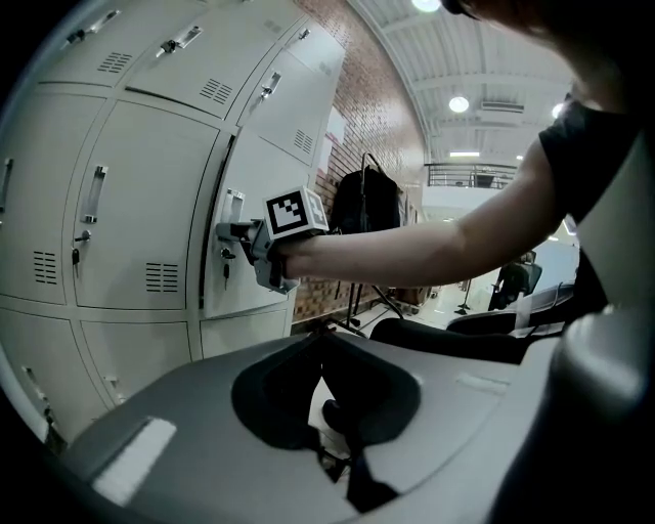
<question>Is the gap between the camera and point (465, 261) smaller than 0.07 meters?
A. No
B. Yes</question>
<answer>A</answer>
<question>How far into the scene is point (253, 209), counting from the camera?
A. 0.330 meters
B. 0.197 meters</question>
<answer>A</answer>
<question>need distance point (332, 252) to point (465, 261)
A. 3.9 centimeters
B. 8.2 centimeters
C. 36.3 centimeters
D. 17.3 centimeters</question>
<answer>D</answer>
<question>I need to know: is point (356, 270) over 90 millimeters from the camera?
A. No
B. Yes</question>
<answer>B</answer>
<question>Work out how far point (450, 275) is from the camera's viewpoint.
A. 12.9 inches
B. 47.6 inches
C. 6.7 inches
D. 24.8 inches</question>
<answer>C</answer>
